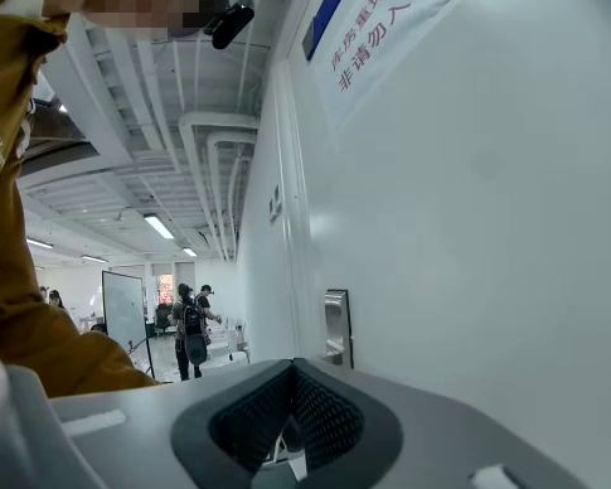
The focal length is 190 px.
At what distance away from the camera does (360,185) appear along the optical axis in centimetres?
28.1

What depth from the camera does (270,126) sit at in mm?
855

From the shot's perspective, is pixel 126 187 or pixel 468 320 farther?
pixel 126 187

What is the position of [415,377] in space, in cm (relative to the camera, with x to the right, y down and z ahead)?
(13.1, 15.1, 17.3)

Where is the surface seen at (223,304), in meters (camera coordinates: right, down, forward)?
(-1.575, 1.127, 3.335)

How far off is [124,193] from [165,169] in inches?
41.10

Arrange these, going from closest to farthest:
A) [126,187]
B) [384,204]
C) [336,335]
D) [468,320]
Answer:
[468,320]
[384,204]
[336,335]
[126,187]

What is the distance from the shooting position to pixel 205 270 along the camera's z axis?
3.378 metres

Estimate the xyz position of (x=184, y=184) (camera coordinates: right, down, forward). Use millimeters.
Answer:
(-1460, -768, 2067)

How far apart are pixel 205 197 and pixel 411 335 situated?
7.750 ft

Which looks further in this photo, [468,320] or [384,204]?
[384,204]

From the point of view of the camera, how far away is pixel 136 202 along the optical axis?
2183 millimetres

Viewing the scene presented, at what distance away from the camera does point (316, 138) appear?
0.411 meters

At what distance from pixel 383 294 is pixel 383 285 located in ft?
0.039

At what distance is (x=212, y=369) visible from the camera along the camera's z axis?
184.9 cm

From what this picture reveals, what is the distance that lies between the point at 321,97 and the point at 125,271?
188.17 inches

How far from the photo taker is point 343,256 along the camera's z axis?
328 mm

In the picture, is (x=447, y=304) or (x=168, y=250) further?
(x=168, y=250)

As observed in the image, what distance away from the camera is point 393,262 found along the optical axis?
0.734 ft

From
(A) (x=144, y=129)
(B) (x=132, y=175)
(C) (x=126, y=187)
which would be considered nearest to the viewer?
(A) (x=144, y=129)

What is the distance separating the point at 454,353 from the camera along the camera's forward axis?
0.138m

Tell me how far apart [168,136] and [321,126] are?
1.382 metres

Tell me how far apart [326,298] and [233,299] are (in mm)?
3449
